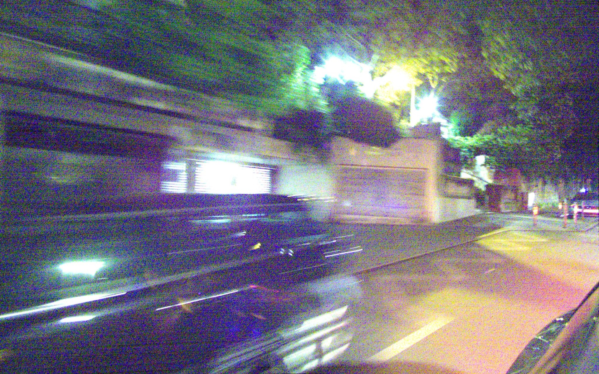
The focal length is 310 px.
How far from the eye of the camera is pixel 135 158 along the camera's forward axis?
23.2 ft

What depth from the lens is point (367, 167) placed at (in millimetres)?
12311

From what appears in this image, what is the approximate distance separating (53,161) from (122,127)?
4.70 feet

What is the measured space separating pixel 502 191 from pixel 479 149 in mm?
8196

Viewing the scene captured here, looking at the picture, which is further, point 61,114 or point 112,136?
point 112,136

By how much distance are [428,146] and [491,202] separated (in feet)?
28.6

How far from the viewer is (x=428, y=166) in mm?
11994

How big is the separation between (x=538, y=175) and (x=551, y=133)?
2.92m

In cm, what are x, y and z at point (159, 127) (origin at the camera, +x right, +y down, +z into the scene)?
(-320, -126, 727)

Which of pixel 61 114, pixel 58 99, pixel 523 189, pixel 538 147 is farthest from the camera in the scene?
pixel 523 189

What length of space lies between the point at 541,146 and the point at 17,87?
23.5m

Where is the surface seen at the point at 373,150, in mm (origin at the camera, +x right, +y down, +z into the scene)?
(3065, -1248, 12146)

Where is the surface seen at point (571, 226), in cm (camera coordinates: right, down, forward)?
(1027, 155, 1152)

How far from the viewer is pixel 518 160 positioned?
19.4 meters

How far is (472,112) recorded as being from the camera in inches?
953

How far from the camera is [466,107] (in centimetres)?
2916

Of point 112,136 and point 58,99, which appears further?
point 112,136

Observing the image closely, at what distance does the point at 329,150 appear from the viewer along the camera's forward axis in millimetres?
12279

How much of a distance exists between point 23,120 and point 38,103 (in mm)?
1990

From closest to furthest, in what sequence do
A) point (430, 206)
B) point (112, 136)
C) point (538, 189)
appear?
point (112, 136) → point (430, 206) → point (538, 189)

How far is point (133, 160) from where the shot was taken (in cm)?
702

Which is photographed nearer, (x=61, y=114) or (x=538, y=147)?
(x=61, y=114)

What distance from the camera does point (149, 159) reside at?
7255 millimetres
